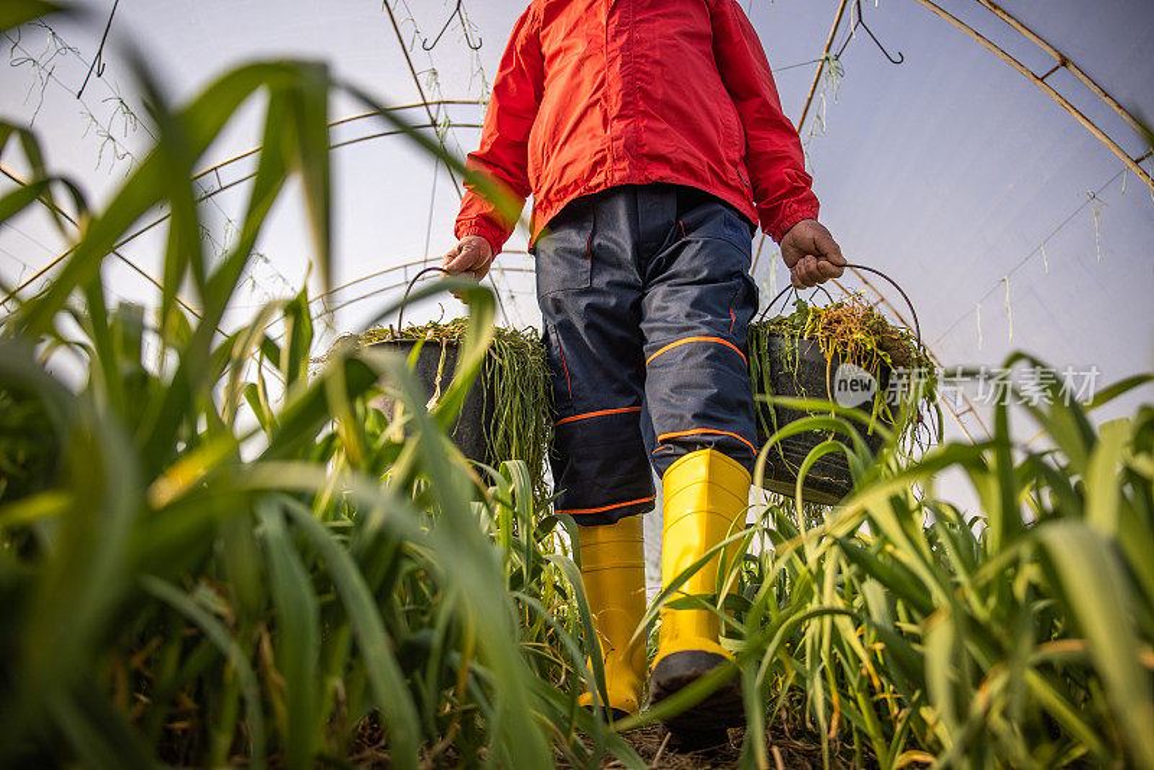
Operator: How far is the black plastic bucket at (825, 385) from where the picture was taken? (Unit: meters) Return JSON.
Robot: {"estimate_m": 1.61}
Operator: Say which is nearer to the lens: the navy blue work trousers at (645, 339) or the yellow rubber boot at (698, 632). Return JSON.
Robot: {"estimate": "yellow rubber boot"}
Operator: 0.68 meters — is pixel (693, 316) closer than that to the camera? Return JSON.
Robot: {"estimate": false}
Operator: Hey, which is nearer the camera, pixel (678, 397) or pixel (771, 196)? Return JSON.
Robot: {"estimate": "pixel (678, 397)"}
Operator: is the cargo pocket on trousers at (566, 250) further away than 4 meters from cam
Return JSON.
Robot: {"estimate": false}
